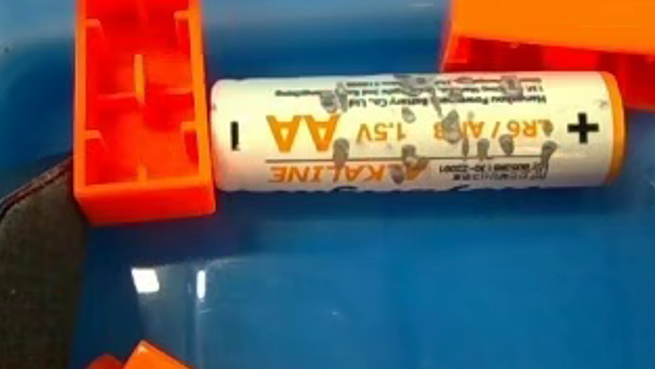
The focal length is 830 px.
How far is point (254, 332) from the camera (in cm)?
10.7
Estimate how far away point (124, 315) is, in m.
0.108
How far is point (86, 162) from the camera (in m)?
0.098
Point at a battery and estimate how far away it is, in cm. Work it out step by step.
Pixel: (415, 135)
Edges: (212, 137), (624, 127)
Apparent size = √((624 − 212)² + (137 − 127)²) = 412 px
Physical size ≈ 5.2 cm
Distance = focal length × physical size / apparent size = 830 × 5.2 / 412 = 10.5 cm
